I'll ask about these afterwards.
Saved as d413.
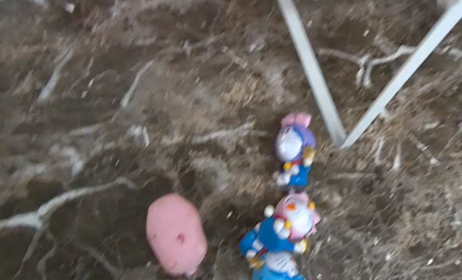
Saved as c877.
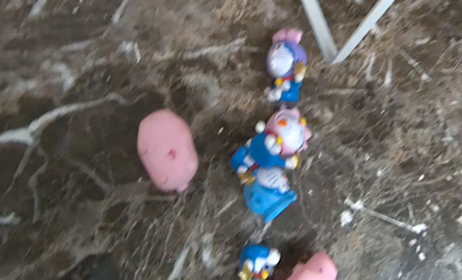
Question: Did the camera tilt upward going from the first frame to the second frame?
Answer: no

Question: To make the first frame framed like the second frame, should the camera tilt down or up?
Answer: down

